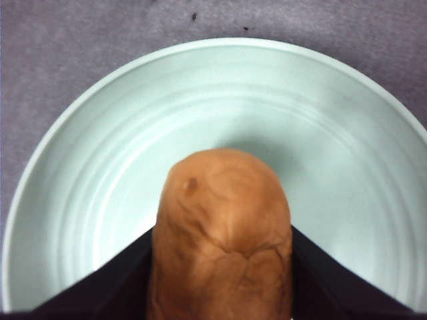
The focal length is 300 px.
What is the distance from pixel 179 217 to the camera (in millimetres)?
95

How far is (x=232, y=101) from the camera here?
0.147 metres

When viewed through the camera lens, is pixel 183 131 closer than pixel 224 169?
No

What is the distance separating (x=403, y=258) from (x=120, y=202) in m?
0.136

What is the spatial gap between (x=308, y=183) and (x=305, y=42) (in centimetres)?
7.1

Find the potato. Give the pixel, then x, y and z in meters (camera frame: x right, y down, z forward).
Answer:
(224, 233), at (0.001, 0.022, 0.088)

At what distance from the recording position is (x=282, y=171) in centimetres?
14.8

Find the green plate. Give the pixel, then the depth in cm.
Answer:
(347, 134), 14.2 cm

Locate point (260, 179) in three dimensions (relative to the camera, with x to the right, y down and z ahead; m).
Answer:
(0.014, 0.007, 0.103)

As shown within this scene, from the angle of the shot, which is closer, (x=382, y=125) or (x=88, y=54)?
(x=382, y=125)

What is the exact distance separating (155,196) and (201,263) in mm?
71

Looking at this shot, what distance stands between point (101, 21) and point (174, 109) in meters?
0.067

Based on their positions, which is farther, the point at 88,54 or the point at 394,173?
the point at 88,54

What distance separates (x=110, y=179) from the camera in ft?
0.491

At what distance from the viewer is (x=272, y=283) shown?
0.088 meters

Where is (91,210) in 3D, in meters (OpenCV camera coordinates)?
(-0.063, 0.026, 0.150)

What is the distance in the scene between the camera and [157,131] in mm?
149

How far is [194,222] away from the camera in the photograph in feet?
0.301

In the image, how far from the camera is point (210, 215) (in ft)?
0.300
